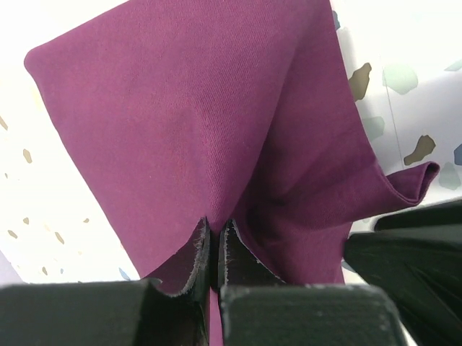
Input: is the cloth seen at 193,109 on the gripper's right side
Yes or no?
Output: No
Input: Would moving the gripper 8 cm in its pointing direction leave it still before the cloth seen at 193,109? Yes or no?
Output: No
